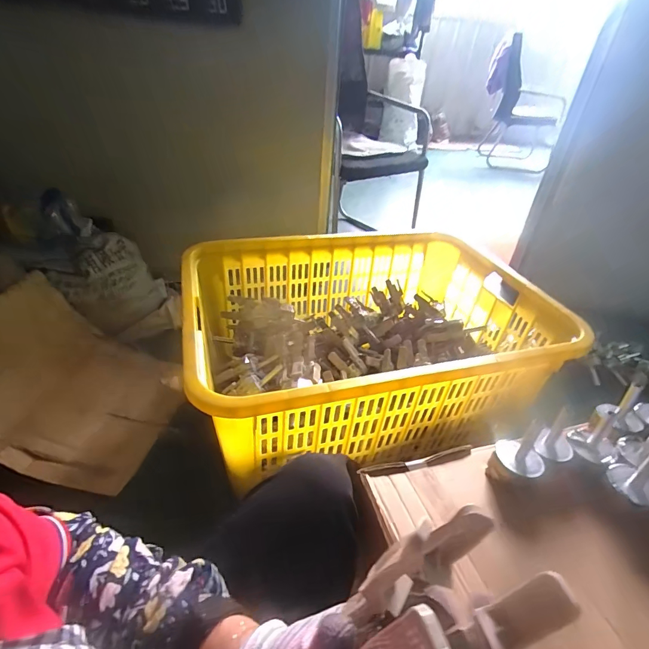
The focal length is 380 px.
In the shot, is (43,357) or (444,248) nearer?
(43,357)

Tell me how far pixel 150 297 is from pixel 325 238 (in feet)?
1.952

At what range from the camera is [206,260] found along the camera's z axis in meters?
0.987

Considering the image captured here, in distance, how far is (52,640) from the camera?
0.203 m

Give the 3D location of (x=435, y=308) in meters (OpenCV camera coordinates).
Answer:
(0.341, -0.049, 1.172)

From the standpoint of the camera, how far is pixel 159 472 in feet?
2.907

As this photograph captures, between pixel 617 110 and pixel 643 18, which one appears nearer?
pixel 643 18

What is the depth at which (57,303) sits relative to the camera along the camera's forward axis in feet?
3.303

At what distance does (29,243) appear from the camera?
1068 mm

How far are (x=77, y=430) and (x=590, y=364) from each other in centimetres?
152.6

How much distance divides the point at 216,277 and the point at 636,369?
1389 millimetres

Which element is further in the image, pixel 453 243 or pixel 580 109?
pixel 580 109

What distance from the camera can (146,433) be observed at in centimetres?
95.8

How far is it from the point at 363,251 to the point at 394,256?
114 mm

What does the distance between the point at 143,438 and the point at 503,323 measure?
3.174 feet

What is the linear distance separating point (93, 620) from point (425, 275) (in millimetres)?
1123

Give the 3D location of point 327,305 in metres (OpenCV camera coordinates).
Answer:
(0.010, -0.059, 1.199)

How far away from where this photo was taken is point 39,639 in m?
0.196

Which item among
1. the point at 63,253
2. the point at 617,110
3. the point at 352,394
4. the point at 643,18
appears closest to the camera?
the point at 352,394

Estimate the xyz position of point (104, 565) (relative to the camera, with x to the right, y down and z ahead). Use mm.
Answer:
(-167, 183, 290)

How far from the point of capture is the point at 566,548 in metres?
0.447

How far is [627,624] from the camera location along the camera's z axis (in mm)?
392

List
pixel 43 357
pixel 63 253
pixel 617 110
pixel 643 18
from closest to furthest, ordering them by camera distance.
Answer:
pixel 43 357 → pixel 63 253 → pixel 643 18 → pixel 617 110
